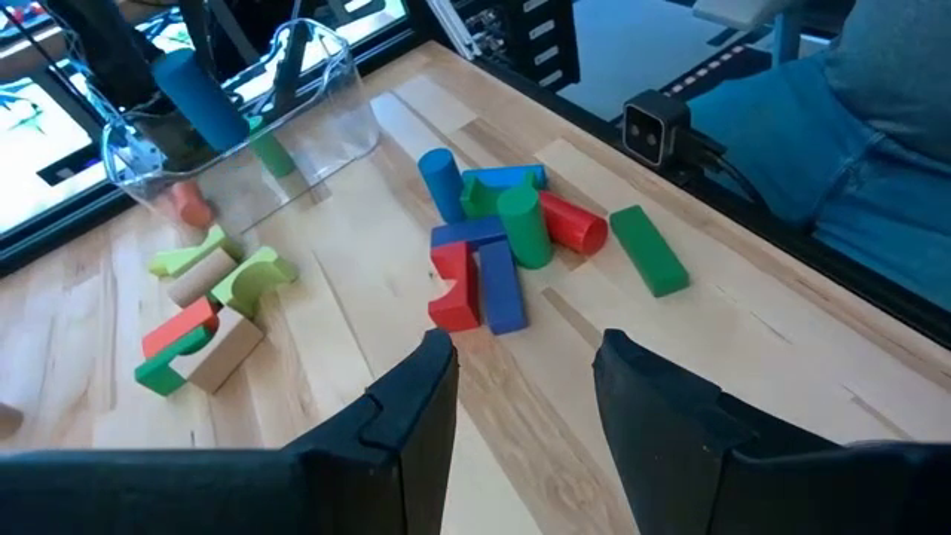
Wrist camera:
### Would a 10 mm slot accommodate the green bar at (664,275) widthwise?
no

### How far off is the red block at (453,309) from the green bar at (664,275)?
141 mm

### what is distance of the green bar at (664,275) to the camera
314 mm

